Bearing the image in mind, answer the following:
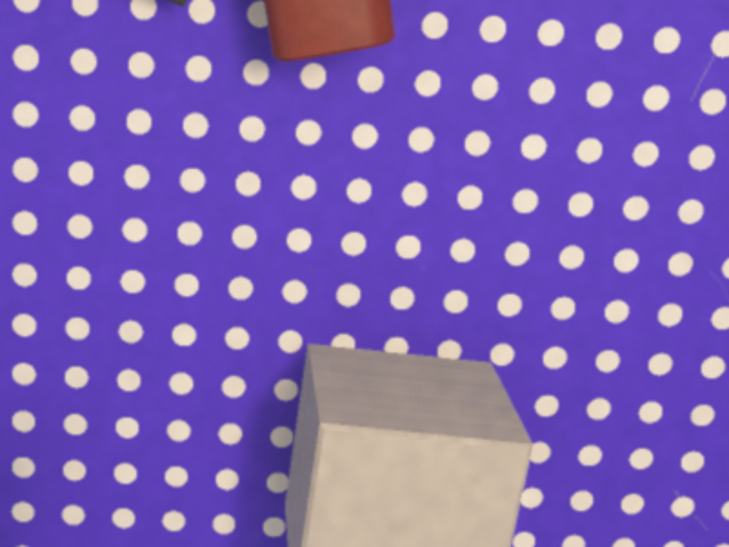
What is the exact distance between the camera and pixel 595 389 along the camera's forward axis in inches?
11.09

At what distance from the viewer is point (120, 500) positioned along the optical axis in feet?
0.916

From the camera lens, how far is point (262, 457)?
10.98 inches

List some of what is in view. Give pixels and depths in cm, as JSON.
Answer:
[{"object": "block", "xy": [404, 480], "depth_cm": 23.6}]

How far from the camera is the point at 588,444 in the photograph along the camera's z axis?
286mm

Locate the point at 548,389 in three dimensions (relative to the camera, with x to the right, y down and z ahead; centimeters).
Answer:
(4.2, 2.7, 28.0)

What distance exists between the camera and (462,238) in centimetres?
26.6

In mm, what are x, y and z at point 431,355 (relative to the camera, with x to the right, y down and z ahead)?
(15, 19, 275)

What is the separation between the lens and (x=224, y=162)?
0.255 metres

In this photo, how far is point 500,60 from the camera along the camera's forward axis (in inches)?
9.99

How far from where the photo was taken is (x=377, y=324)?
271mm
